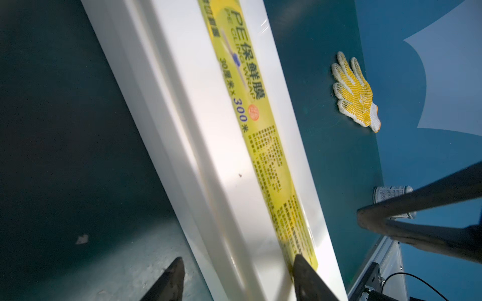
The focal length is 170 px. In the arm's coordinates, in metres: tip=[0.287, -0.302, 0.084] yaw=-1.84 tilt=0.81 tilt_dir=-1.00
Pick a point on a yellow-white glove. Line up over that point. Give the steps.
Yellow-white glove: pixel (352, 89)
Where the gripper would land: (238, 254)
Error right in the image ≈ 0.345 m
Error up in the image ≈ 0.216 m
Image right, in the arm's axes = (cos(yaw), sin(yaw)) = (cos(-1.84), sin(-1.84)) = (-0.266, -0.964)
Image up, in the arm's axes = (-sin(yaw), cos(yaw)) = (0.964, -0.266)
Move = error right * image right + error up * image up = 0.345 * (-0.266, -0.964) + 0.216 * (0.964, -0.266) = (0.116, -0.390) m
Goal = tip + move = (0.287, -0.302) + (0.116, -0.390) = (0.403, -0.692) m
Distance to move = sqrt(0.116^2 + (-0.390)^2) = 0.407 m
Already lined up (within 0.02 m)? 0.407 >= 0.02, so no
